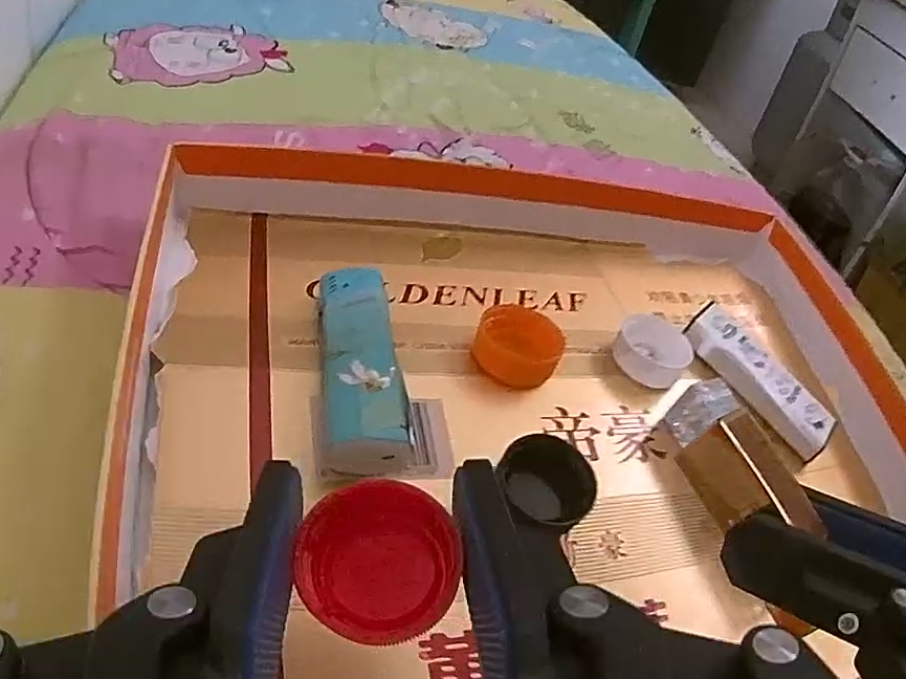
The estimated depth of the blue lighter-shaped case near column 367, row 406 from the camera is 17 cm.
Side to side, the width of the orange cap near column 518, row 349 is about 3 cm.
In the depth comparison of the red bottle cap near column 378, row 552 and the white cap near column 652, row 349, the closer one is the red bottle cap.
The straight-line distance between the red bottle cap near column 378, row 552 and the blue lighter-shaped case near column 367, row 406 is 6 cm.
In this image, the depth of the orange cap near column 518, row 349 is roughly 21 cm.
